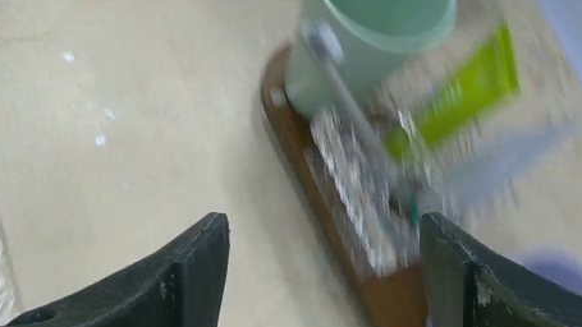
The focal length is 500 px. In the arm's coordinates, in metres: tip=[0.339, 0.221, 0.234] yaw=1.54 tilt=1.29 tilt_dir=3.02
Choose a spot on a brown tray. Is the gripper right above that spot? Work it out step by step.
Brown tray: at (394, 302)
Spot straight below the gripper: (228, 307)
Error right in the picture ≈ 0.113 m
Error up in the picture ≈ 0.005 m
Picture right, in the arm's axes = (cos(yaw), sin(yaw)) = (cos(1.54), sin(1.54)) = (0.031, 1.000)
Picture up, in the arm's axes = (-sin(yaw), cos(yaw)) = (-1.000, 0.031)
Move = error right · picture right + error up · picture up = 0.113 · (0.031, 1.000) + 0.005 · (-1.000, 0.031) = (-0.001, 0.113) m
New position = tip + move = (0.339, 0.221) + (-0.001, 0.113) = (0.338, 0.334) m
Distance to move = √((-0.001)² + 0.113²) = 0.113 m
Lined up (within 0.02 m)? 0.113 ≥ 0.02, so no
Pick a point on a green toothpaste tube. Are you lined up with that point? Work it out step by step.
Green toothpaste tube: at (486, 79)
Spot straight below the gripper: (228, 307)
Error right in the picture ≈ 0.111 m
Error up in the picture ≈ 0.106 m
Picture right, in the arm's axes = (cos(yaw), sin(yaw)) = (cos(1.54), sin(1.54)) = (0.031, 1.000)
Picture up, in the arm's axes = (-sin(yaw), cos(yaw)) = (-1.000, 0.031)
Move = error right · picture right + error up · picture up = 0.111 · (0.031, 1.000) + 0.106 · (-1.000, 0.031) = (-0.103, 0.114) m
New position = tip + move = (0.339, 0.221) + (-0.103, 0.114) = (0.236, 0.335) m
Distance to move = √((-0.103)² + 0.114²) = 0.154 m
Lined up (within 0.02 m)? 0.154 ≥ 0.02, so no
